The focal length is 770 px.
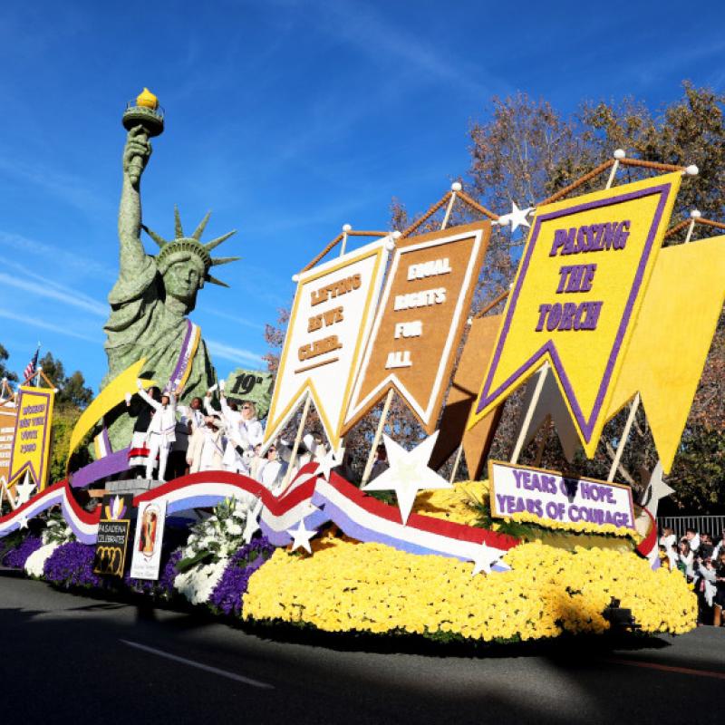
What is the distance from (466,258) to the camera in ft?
36.4

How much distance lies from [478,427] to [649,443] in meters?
8.87

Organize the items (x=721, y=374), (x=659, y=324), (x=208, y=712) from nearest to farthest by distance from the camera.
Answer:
(x=208, y=712)
(x=659, y=324)
(x=721, y=374)

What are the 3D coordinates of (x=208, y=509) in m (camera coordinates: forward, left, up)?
(14.51, 2.91, -2.79)

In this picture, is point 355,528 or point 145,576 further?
point 145,576

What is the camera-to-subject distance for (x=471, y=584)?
27.4 ft

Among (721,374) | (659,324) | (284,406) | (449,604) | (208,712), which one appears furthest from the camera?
(721,374)

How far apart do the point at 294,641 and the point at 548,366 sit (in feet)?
17.9

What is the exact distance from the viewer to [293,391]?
13453 mm

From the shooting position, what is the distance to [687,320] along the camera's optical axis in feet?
34.1

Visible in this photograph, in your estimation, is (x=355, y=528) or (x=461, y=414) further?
(x=461, y=414)

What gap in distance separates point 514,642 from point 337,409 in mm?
4966

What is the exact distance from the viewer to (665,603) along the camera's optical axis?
30.5ft

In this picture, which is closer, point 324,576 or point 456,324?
point 324,576

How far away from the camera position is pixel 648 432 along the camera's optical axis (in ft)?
66.6

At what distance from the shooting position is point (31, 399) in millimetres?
21781

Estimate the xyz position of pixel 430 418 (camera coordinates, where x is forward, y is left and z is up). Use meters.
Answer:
(10.60, -0.95, -0.77)

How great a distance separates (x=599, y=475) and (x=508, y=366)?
14.5 meters

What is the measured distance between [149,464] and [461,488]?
6872mm

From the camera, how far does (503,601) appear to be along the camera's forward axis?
8.15 metres

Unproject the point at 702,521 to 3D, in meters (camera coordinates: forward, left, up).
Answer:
(19.20, -8.52, -3.98)

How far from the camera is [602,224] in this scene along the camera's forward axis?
10125mm

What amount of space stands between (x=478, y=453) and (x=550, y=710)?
7.63m
